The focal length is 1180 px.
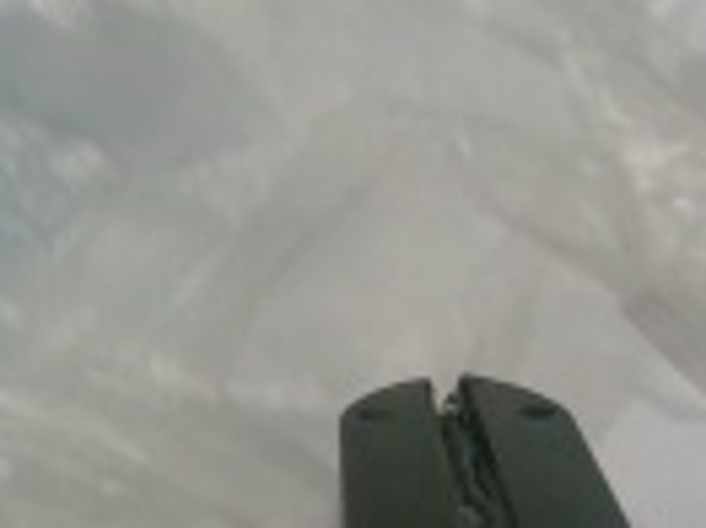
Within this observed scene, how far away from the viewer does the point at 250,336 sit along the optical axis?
150mm

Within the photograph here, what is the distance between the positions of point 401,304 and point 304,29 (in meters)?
0.06

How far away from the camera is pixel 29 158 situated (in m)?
0.17

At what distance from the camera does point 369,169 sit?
0.17 m

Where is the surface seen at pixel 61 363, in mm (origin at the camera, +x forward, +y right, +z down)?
(143, -35, 12)

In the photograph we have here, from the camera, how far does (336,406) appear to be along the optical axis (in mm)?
141

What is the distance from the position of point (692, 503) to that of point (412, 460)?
2.08 inches

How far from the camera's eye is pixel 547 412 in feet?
0.33

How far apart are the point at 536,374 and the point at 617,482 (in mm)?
19

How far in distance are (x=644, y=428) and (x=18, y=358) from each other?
76 millimetres

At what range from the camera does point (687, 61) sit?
0.19m

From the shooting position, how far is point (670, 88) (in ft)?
0.60

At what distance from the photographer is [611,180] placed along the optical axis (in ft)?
0.56

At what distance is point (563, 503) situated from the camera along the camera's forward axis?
8.4 centimetres

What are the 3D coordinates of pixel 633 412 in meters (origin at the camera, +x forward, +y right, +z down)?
(0.142, 0.034, 0.018)

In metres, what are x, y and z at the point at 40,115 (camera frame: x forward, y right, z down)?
(0.175, -0.045, -0.021)
